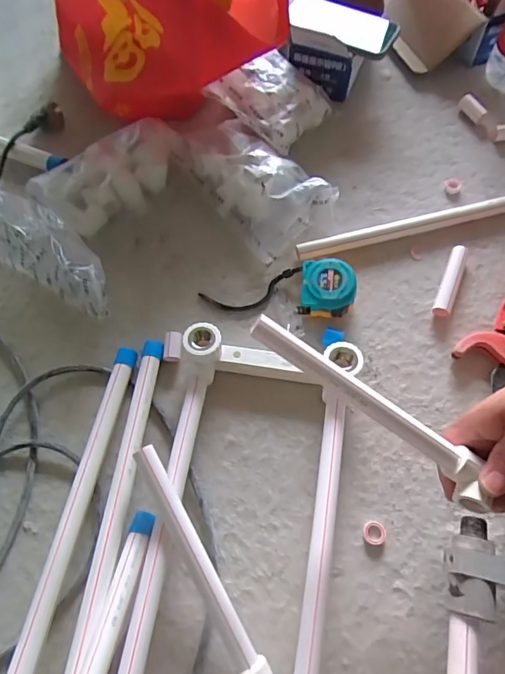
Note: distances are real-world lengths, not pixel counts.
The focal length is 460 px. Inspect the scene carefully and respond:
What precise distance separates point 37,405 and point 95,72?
0.496m

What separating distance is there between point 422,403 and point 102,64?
662mm

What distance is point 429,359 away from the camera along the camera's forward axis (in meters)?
0.524

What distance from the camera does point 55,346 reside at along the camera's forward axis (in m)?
0.550

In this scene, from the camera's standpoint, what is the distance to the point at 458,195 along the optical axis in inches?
24.31

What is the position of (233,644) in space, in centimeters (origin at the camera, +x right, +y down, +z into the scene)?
(-1.7, 26.4, 39.5)

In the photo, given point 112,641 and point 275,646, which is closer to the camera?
point 112,641

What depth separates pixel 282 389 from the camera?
0.516m

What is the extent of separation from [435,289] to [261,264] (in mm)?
215

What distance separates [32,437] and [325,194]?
44.5 centimetres

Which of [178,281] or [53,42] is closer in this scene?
[178,281]

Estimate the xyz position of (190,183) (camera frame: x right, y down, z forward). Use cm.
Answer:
(-8.2, -20.5, 61.4)

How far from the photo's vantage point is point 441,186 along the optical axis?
631 mm

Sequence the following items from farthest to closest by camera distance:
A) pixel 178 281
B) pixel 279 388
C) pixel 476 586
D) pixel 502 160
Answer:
pixel 502 160 → pixel 178 281 → pixel 279 388 → pixel 476 586

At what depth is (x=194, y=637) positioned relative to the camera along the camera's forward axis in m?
0.419

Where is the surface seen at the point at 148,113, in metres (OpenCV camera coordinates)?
(-0.153, -0.328, 0.675)

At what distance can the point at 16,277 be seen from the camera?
586 mm

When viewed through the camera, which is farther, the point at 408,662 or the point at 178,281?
the point at 178,281

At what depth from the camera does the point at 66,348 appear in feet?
1.794

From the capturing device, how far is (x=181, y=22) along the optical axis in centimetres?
55.1

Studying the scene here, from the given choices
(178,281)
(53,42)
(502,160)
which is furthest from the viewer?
(53,42)

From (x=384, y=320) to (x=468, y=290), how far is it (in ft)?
0.370

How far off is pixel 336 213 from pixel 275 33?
0.940ft
